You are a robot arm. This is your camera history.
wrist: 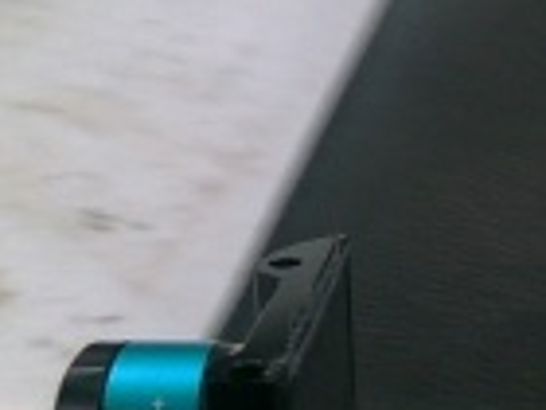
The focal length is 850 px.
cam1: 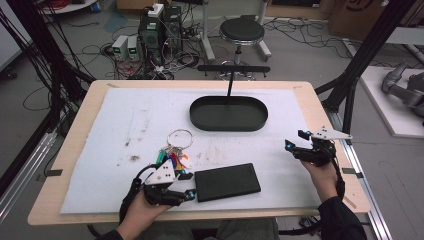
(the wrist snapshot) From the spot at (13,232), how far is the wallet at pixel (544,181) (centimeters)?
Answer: Looks like 12.4 centimeters.
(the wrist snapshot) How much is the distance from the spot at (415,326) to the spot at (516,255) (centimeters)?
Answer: Around 2.9 centimeters.
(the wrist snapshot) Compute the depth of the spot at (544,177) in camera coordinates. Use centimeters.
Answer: 19.2 centimeters from the camera.
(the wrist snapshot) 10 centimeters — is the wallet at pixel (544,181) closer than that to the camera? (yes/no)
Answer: No.
